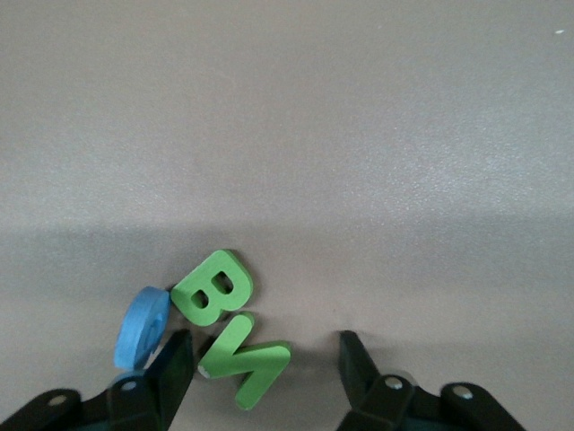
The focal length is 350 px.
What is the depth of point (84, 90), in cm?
15.7
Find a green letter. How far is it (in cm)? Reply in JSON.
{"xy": [200, 295], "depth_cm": 14.9}
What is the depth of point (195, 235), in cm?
15.4
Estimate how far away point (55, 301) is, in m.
0.156
